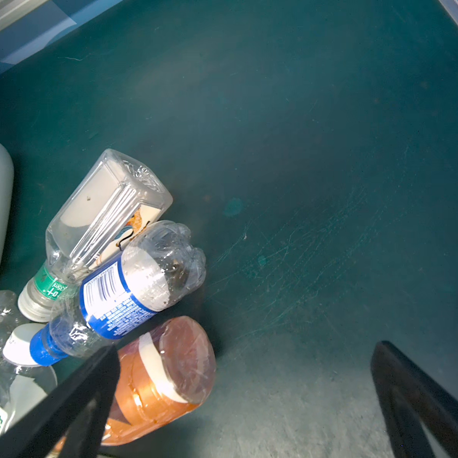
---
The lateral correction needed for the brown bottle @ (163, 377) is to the left.
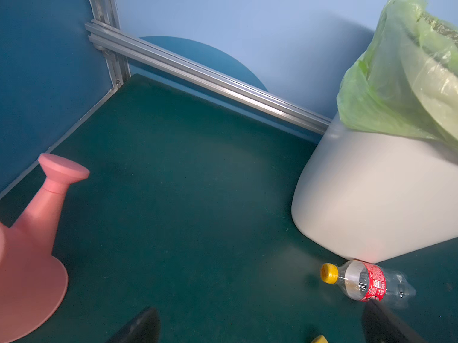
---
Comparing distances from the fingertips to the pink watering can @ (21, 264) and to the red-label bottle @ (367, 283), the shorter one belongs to the pink watering can.
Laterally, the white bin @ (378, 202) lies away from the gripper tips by 154 mm to the right.
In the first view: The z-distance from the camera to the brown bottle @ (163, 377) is 157 mm.
